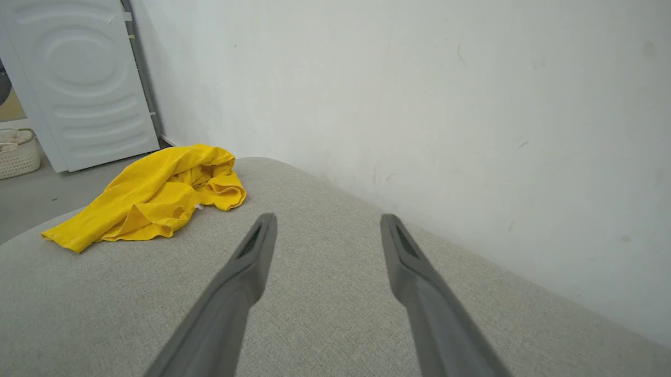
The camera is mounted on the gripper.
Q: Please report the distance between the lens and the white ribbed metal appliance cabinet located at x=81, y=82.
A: 112.1 cm
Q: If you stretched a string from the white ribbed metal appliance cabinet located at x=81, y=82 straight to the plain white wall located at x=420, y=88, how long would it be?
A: 144.6 cm
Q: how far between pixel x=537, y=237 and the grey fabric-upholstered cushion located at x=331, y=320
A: 34.9 cm
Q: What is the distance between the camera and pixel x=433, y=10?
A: 39.6 cm
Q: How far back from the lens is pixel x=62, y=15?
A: 98.8 cm
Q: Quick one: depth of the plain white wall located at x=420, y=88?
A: 45.3 cm
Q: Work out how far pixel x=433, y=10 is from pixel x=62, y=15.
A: 142.6 cm
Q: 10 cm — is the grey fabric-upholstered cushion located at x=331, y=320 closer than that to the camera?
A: no
